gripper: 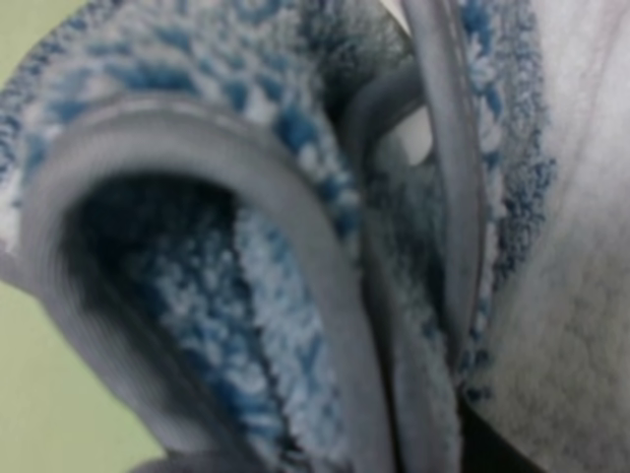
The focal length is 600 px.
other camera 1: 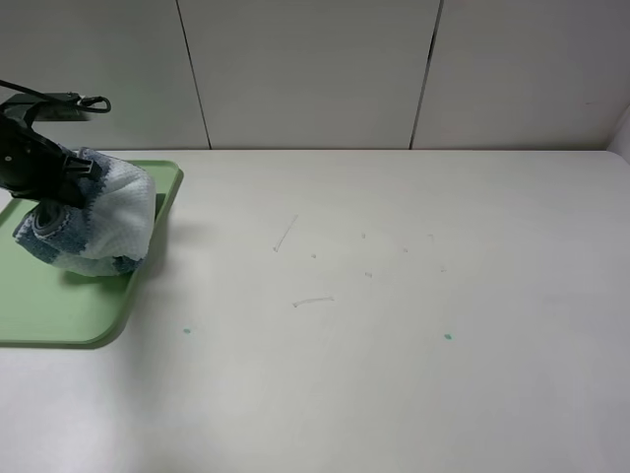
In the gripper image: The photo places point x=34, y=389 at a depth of 20 centimetres.
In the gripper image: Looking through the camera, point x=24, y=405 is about 20 centimetres away.
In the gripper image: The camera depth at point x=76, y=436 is 20 centimetres.
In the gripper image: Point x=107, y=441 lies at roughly 20 centimetres from the camera.
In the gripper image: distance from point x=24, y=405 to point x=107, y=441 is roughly 3 centimetres
